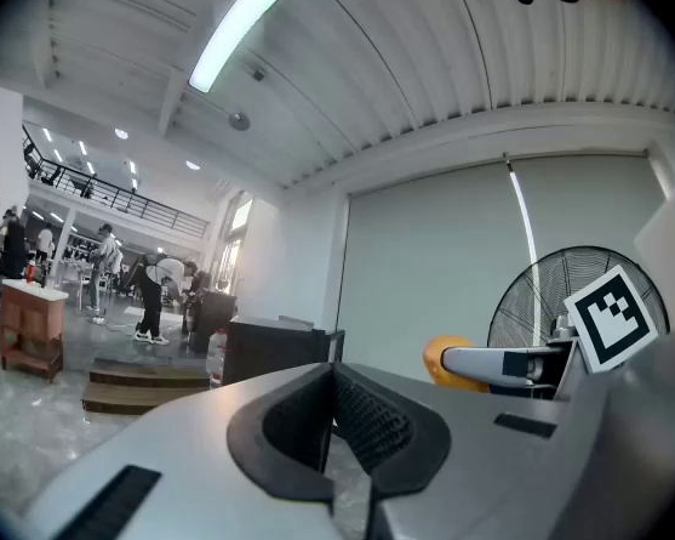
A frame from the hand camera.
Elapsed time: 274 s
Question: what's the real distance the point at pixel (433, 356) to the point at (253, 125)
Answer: 2.51 meters

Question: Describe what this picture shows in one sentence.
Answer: A gripper with black textured fingers fills the foreground of a large white indoor space, with a caged fan and a black-and-white square marker on the right and people standing near a balcony on the left.

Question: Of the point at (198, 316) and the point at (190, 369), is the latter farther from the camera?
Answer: No

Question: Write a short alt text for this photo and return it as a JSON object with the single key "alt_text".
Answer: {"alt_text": "Wide-angle view past a gripper's black fingers into a bright, high-ceilinged hall with people on the left"}

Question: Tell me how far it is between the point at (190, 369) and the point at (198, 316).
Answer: 0.76 meters

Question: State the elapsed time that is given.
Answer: 274 seconds

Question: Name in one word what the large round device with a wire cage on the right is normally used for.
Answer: Cooling

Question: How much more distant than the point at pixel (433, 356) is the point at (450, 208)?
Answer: 1.40 meters

